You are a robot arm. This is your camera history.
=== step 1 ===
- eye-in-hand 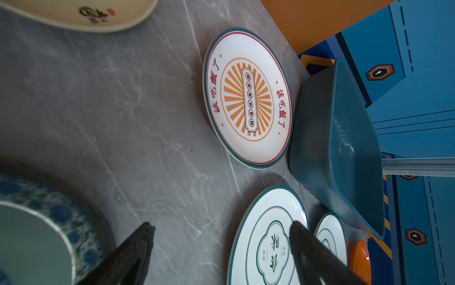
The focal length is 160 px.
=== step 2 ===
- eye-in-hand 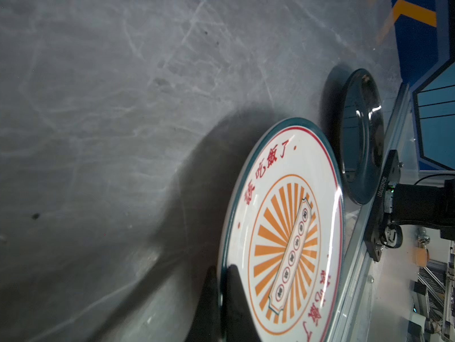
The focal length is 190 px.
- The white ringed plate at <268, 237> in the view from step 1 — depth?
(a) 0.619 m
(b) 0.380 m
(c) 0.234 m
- c
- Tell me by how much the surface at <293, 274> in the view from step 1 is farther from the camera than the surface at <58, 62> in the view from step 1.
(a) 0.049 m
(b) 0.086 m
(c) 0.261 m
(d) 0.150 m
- d
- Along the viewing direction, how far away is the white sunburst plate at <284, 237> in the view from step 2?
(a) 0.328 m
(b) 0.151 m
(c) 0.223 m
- b
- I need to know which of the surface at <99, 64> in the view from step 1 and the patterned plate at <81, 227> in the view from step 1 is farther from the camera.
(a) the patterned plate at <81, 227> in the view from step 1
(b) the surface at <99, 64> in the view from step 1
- b
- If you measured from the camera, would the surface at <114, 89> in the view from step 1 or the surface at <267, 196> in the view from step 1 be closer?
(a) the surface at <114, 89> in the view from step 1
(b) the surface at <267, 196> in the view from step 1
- a
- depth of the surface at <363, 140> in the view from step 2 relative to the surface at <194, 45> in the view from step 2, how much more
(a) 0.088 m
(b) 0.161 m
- b
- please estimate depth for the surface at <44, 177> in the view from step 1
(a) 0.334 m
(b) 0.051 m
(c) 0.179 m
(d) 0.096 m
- d
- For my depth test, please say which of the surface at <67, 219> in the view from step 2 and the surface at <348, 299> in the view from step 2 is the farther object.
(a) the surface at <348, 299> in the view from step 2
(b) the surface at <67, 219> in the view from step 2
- a
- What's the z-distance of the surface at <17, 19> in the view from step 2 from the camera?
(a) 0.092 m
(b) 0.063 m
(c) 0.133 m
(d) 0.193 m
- b
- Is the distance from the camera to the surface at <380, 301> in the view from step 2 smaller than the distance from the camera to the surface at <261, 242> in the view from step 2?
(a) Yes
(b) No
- b
